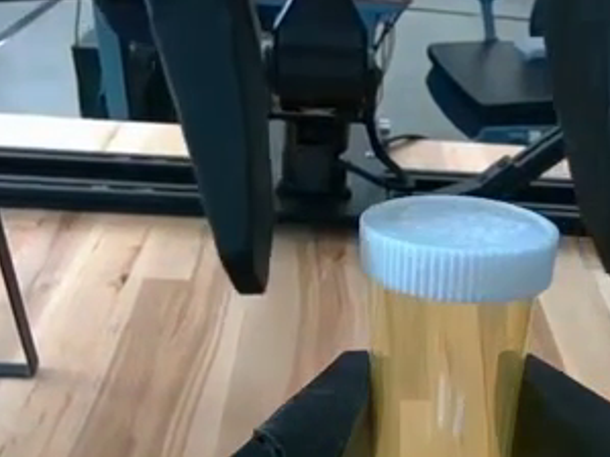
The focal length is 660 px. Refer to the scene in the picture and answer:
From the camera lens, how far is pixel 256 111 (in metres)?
0.10

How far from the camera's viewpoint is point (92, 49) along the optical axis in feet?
6.13

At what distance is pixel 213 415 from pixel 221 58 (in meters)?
0.32

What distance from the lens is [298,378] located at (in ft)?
1.35

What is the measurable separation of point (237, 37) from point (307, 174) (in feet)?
1.49

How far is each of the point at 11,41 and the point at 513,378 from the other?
3735 millimetres

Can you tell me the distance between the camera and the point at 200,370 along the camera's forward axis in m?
0.42

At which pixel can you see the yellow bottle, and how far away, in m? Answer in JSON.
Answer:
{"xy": [455, 431], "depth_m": 0.086}

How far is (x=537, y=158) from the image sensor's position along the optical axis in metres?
0.52

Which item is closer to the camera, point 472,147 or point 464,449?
point 464,449

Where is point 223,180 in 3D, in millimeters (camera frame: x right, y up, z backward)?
(-12, 7, -101)

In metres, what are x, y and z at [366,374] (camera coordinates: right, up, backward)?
(0.009, -0.021, -0.093)

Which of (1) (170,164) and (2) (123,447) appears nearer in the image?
(2) (123,447)

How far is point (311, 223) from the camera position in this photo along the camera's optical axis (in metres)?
0.56

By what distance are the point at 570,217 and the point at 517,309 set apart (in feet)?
1.67

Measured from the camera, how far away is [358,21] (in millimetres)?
507

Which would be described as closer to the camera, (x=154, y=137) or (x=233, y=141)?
(x=233, y=141)

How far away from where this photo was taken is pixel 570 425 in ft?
0.24
